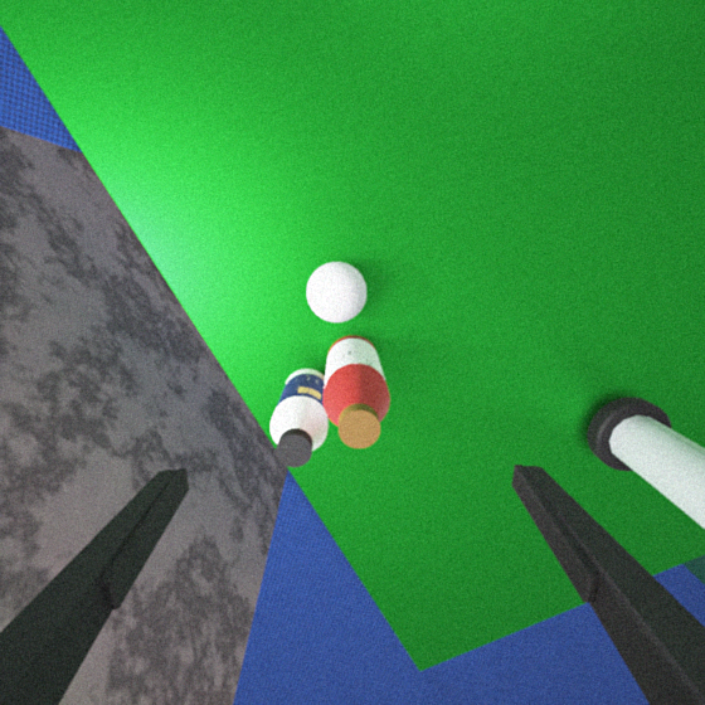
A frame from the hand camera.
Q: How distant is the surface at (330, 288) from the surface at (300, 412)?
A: approx. 12 cm
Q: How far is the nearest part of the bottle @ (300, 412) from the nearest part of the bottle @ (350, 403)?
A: approx. 1 cm
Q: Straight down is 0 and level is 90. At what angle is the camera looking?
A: approx. 16°
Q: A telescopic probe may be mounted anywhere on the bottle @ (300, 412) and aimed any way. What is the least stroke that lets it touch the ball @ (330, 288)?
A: approx. 7 cm
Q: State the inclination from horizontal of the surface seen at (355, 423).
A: approx. 0°
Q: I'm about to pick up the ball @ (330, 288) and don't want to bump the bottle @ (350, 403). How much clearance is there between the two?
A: approx. 2 cm
